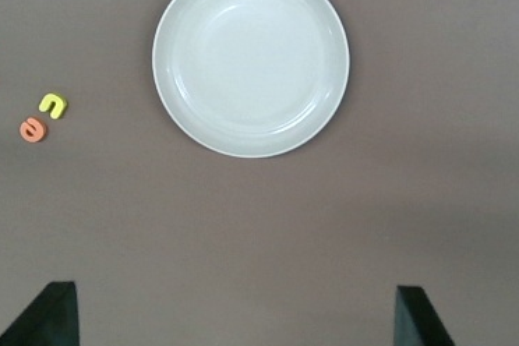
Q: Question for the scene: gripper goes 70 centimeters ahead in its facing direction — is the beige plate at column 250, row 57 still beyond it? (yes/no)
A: No.
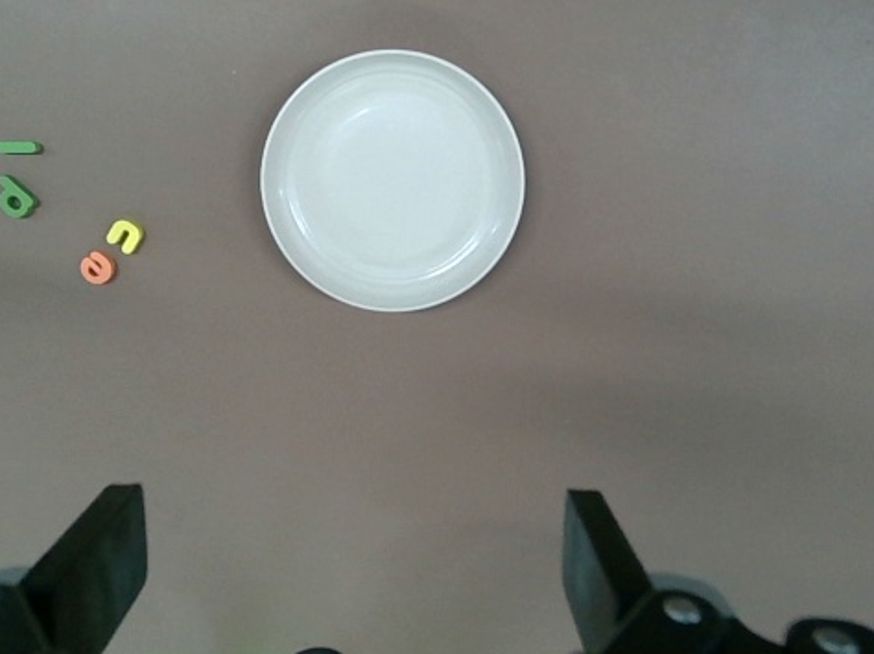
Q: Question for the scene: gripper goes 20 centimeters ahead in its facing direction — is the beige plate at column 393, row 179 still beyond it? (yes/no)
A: Yes.
